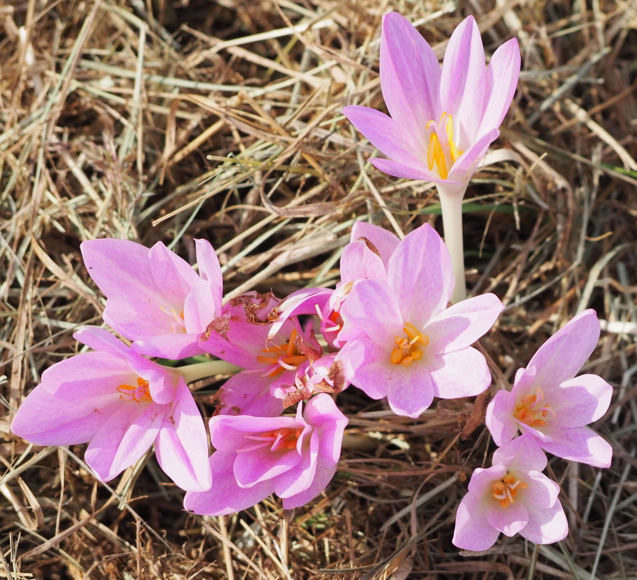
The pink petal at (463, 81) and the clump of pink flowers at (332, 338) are 105 mm apart.
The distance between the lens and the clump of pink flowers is 312 mm.
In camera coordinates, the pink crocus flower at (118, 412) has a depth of 315 mm.
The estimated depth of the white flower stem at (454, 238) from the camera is 341 mm.
